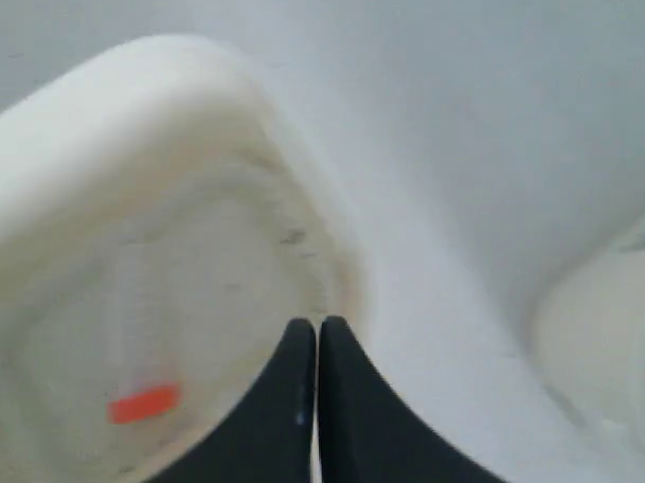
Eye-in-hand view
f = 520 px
Input: Report the depth value at the spot at pixel (254,346). (Unit: centimeters) Roughly is fine. Leave out the unit.
Output: 33
Input: Depth reading at the orange cap at (145,404) in centimeters? Roughly is fine. Leave out the unit.
Output: 33
Input: For the spot at pixel (598,207) and the spot at pixel (394,462), how much farther from the camera is the first in centimeters? Roughly is fine. Leave out the unit.
Output: 26
Input: how far between the orange cap at (145,404) and the spot at pixel (394,462)
(Unit: centimeters) Roughly is fine. Leave out the unit.
Output: 30
Input: Estimate the distance that separates the spot at pixel (598,207) and the spot at pixel (372,225). (Unit: centimeters) Roughly is fine. Leave out the unit.
Output: 14
Input: Please tell me the depth of the spot at pixel (1,3) as seen from the camera. (Unit: centimeters) Roughly is fine. Leave out the unit.
Output: 37
Input: Is the spot at pixel (372,225) less than 24cm from the camera? (yes/no)
Output: no
Input: i need the depth for the spot at pixel (409,75)
(Unit: centimeters) Roughly is fine. Leave out the unit.
Output: 34
